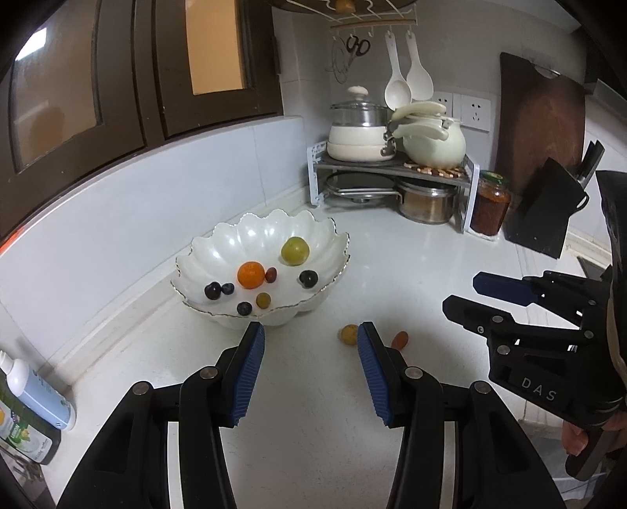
Tell me the distance between the spot at (x=152, y=341) and the spot at (x=489, y=399). In centimetres, please. Answer in JSON.
=> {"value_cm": 41.1}
Tell me the distance between the spot at (x=126, y=316) and the spot at (x=239, y=386). In centimetres, please. Answer in JSON.
=> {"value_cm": 38.4}
Tell me the distance between the spot at (x=461, y=339) and the spot at (x=456, y=280). In centimetres, please. Answer in JSON.
=> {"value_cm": 13.0}
between the spot at (x=236, y=101) and the spot at (x=126, y=316) which is further from camera
Answer in JSON.
=> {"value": "spot at (x=236, y=101)"}
how far away is the spot at (x=239, y=386) from the camera in this shot
In centimetres, please. Answer in JSON.
=> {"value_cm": 7.4}
